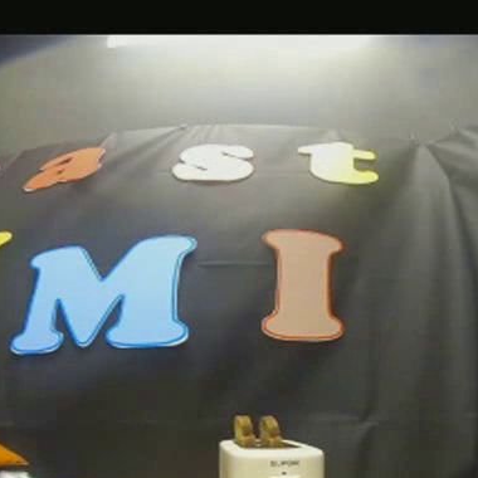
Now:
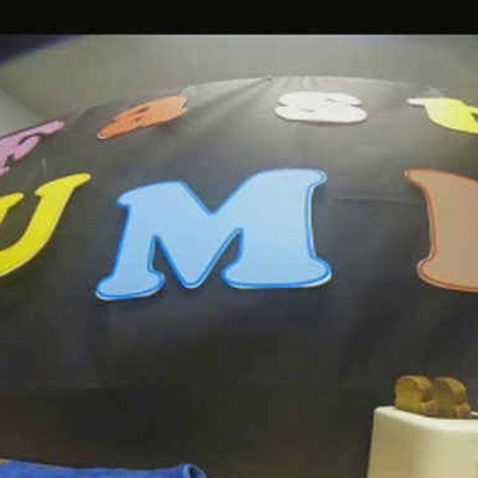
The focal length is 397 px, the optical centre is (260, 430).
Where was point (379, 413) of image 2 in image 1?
[221, 445]
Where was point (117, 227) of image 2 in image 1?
[29, 288]
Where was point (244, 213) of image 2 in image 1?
[127, 280]
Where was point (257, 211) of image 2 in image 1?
[137, 279]
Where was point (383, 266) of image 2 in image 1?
[236, 322]
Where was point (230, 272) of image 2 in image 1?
[112, 333]
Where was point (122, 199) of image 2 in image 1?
[35, 261]
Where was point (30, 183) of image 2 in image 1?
out of view
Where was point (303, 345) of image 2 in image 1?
[167, 391]
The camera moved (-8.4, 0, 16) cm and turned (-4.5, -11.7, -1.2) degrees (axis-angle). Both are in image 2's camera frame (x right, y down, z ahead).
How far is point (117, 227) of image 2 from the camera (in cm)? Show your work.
Same point in image 1: (29, 288)
Lens distortion: too large to triangulate
Estimated depth ≈ 56.6 cm
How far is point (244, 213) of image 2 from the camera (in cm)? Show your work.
Same point in image 1: (127, 280)
Lens distortion: too large to triangulate
Estimated depth ≈ 53.9 cm
